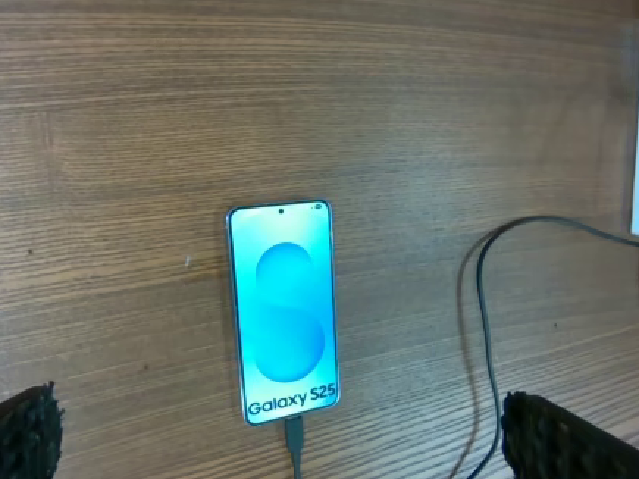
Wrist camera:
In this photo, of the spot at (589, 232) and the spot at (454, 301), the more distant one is the spot at (589, 232).
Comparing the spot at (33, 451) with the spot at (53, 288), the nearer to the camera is the spot at (33, 451).
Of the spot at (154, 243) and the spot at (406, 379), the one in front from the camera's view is the spot at (154, 243).
